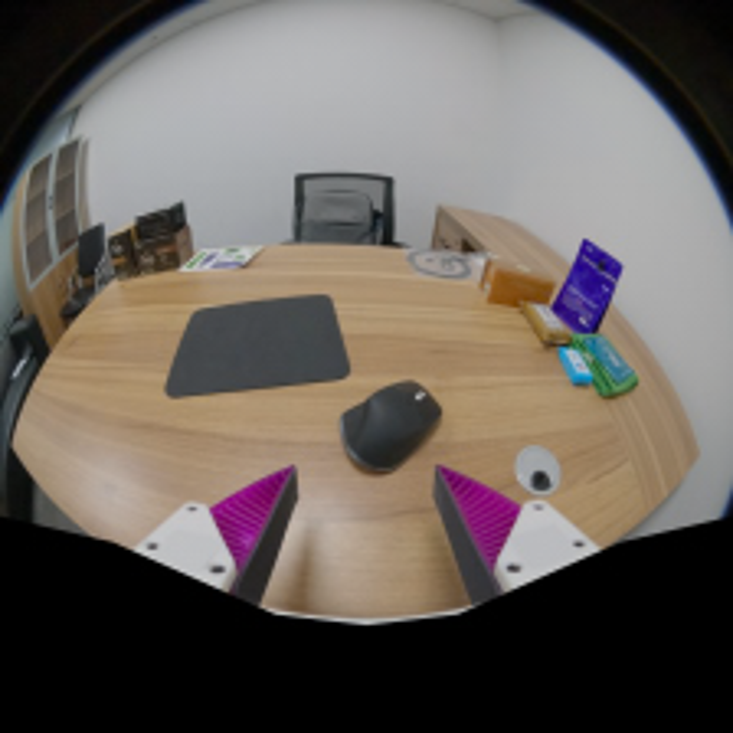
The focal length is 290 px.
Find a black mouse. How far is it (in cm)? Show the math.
Pixel: (381, 433)
Opposite edges: (367, 401), (413, 447)
Span in pixels = sqrt((413 - 367)**2 + (447 - 401)**2) = 65 px
True span ~ 6.4 cm
Depth = focal length * true span / span in pixels = 290 * 6.4 / 65 = 28.6 cm
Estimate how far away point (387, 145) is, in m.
1.320
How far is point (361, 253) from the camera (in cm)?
66.6
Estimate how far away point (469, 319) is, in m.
0.488
